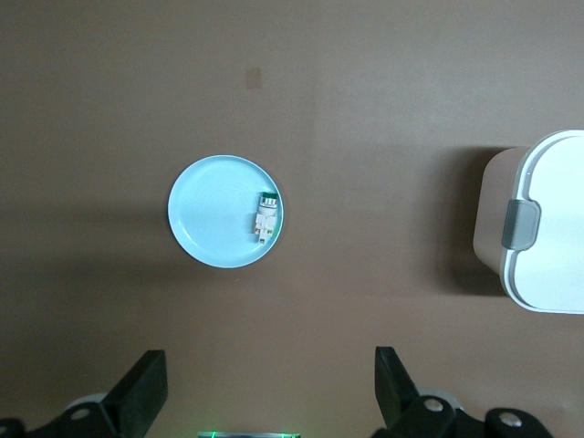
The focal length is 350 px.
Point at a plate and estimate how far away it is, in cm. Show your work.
Pixel: (211, 219)
Endpoints: (168, 211), (283, 211)
Size in pixels = 283 − 168 = 115 px
Actual size ≈ 18.6 cm
Distance = focal length × actual size ÷ size in pixels = 350 × 18.6 ÷ 115 = 56.6 cm
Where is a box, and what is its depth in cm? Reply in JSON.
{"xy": [547, 228], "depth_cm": 44.3}
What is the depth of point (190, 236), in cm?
58.9
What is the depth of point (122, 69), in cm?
53.8
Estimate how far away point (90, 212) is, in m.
0.58
